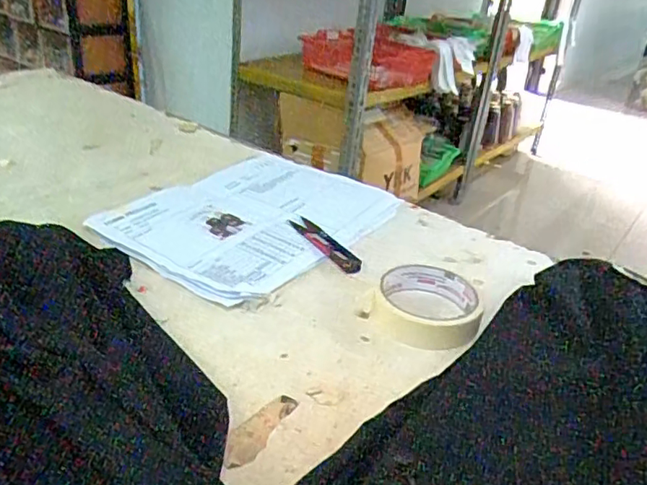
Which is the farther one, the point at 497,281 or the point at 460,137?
the point at 460,137

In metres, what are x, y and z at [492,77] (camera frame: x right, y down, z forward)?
(0.712, -0.693, 2.404)

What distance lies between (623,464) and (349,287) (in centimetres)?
24.9

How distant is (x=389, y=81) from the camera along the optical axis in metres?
1.701

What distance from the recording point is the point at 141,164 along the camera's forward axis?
2.386 ft

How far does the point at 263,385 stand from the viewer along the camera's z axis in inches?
15.55

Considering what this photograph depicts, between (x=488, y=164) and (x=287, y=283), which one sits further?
(x=488, y=164)

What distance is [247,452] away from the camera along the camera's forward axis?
1.126ft

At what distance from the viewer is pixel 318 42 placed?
1.811m

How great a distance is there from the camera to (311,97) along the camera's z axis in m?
1.606

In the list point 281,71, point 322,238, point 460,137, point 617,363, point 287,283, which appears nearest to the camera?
point 617,363

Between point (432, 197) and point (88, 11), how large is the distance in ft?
4.674

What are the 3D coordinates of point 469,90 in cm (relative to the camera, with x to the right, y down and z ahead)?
(57.9, -60.2, 226.7)

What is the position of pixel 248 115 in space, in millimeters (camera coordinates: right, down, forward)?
(-247, -417, 1873)

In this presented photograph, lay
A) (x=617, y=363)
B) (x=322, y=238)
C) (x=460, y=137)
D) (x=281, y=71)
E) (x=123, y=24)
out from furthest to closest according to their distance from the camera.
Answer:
1. (x=460, y=137)
2. (x=123, y=24)
3. (x=281, y=71)
4. (x=322, y=238)
5. (x=617, y=363)

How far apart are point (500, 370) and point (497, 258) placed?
199 millimetres

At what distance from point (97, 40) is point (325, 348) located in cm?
190.9

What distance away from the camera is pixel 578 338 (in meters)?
0.418

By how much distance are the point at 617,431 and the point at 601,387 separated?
3.7cm

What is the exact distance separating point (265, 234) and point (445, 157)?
1803 mm

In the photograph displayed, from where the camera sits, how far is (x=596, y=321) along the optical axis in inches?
16.81

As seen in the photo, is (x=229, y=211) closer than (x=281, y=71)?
Yes

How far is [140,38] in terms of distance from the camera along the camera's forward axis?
2.077 metres
